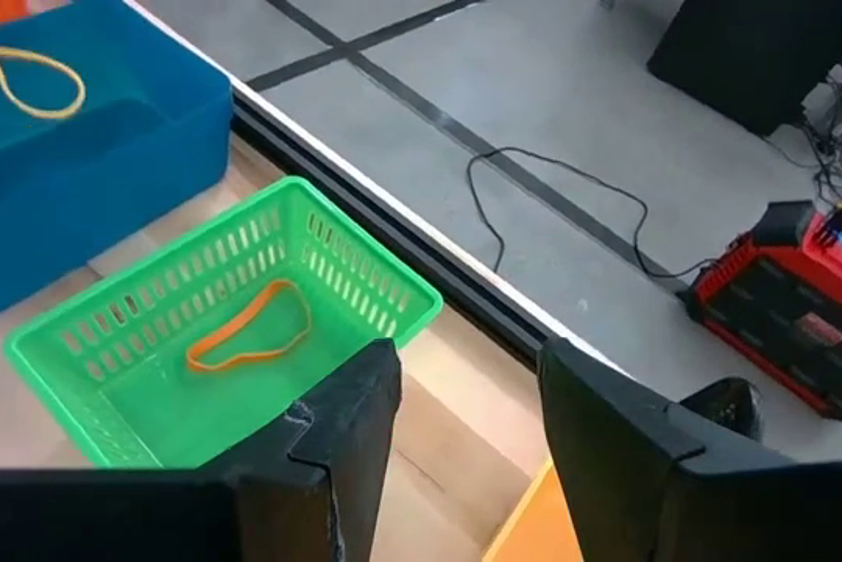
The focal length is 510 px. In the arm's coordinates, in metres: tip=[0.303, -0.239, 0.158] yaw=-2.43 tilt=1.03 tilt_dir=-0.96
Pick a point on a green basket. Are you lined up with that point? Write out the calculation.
Green basket: pixel (136, 389)
Spot straight below the gripper: (392, 527)
Error right in the picture ≈ -0.130 m
Error up in the picture ≈ 0.056 m
Picture right, in the arm's axes = (cos(yaw), sin(yaw)) = (cos(-2.43), sin(-2.43)) = (-0.757, -0.653)
Picture up, in the arm's axes = (-sin(yaw), cos(yaw)) = (0.653, -0.757)
Move = error right × picture right + error up × picture up = -0.130 × (-0.757, -0.653) + 0.056 × (0.653, -0.757) = (0.135, 0.042) m
Target = tip + move = (0.303, -0.239) + (0.135, 0.042) = (0.438, -0.197) m
Distance to move = √(0.135² + 0.042²) = 0.141 m
Lined up (within 0.02 m)? 0.141 ≥ 0.02, so no
